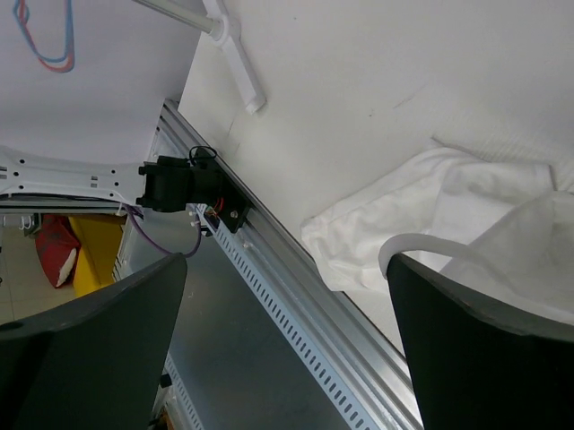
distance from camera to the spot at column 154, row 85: 78.7 cm.
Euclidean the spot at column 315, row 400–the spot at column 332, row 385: 4.3 cm.
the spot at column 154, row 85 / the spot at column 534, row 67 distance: 72.9 cm.
